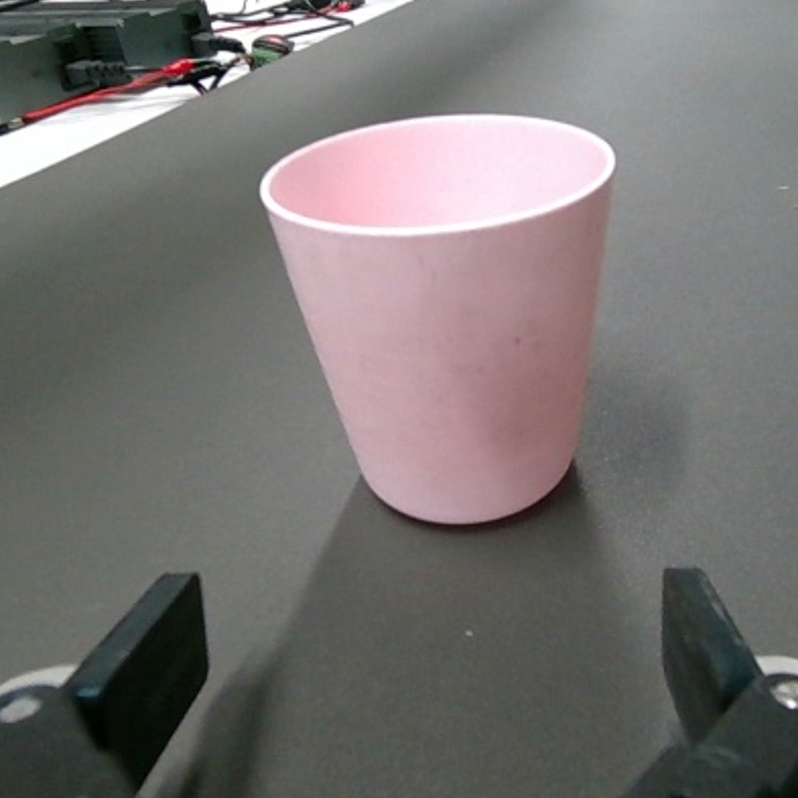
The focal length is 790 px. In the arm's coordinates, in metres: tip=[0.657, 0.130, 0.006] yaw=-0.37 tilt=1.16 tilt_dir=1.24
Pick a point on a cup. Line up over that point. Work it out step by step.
Cup: pixel (445, 309)
Where the gripper would land: (439, 631)
Error right in the picture ≈ 0.008 m
Error up in the picture ≈ 0.019 m
Picture right, in the arm's axes = (cos(yaw), sin(yaw)) = (cos(-0.37), sin(-0.37)) = (0.932, -0.362)
Picture up, in the arm's axes = (-sin(yaw), cos(yaw)) = (0.362, 0.932)
Move = error right × picture right + error up × picture up = 0.008 × (0.932, -0.362) + 0.019 × (0.362, 0.932) = (0.014, 0.015) m
New position = tip + move = (0.657, 0.130) + (0.014, 0.015) = (0.671, 0.145) m
Length of the move = √(0.014² + 0.015²) = 0.021 m
Lined up before moving (within 0.02 m)? 0.021 ≥ 0.02, so no
